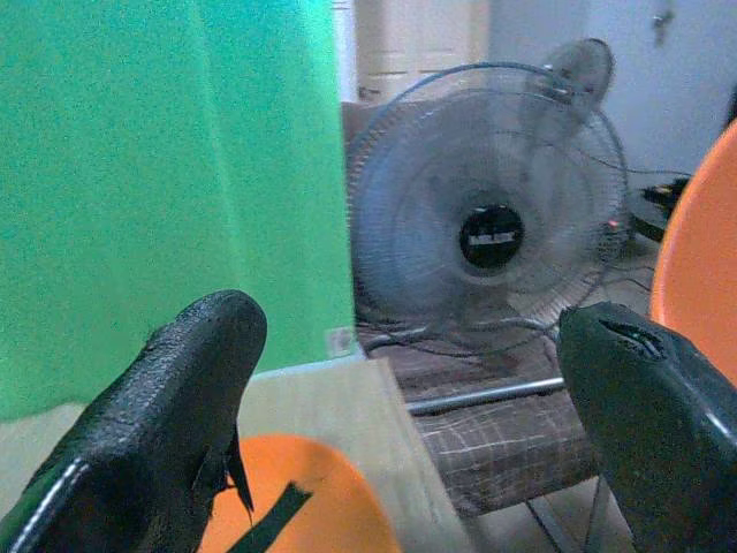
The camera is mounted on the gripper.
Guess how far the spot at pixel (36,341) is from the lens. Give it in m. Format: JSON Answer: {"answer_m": 0.358}
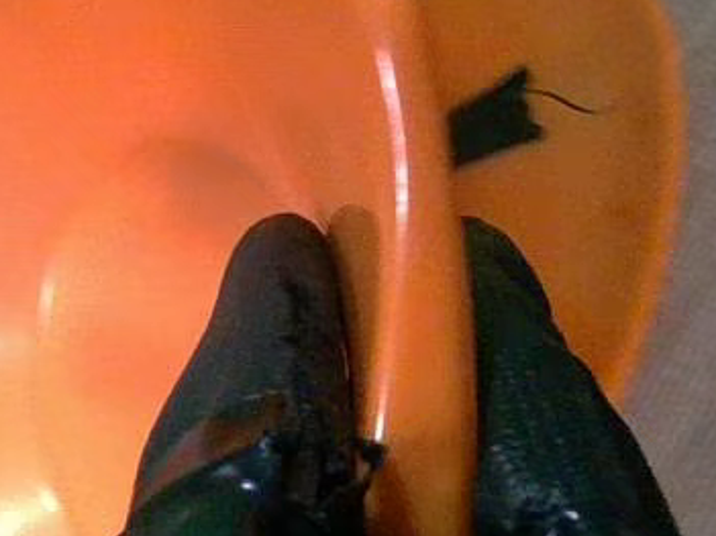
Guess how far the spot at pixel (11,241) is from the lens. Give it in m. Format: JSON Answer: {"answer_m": 0.176}
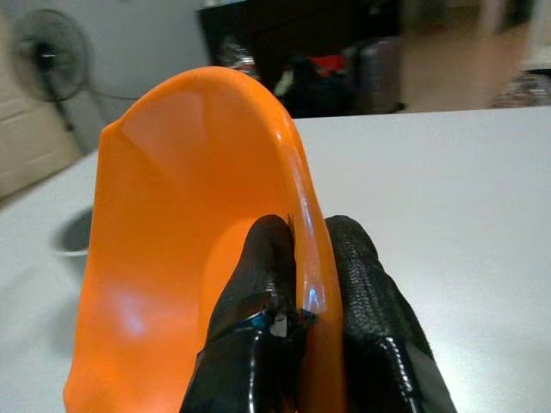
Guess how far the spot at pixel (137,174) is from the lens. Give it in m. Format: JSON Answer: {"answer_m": 0.167}
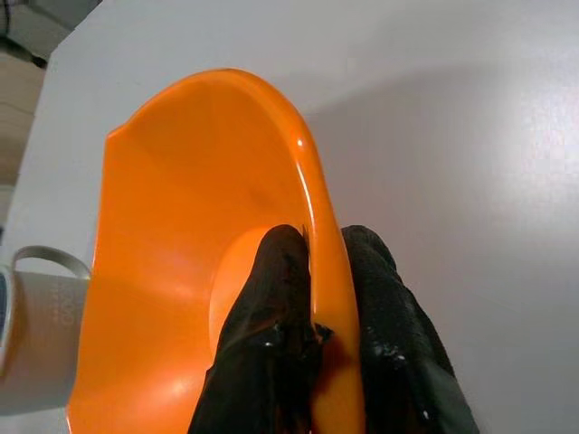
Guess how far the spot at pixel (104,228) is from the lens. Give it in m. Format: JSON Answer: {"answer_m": 0.192}
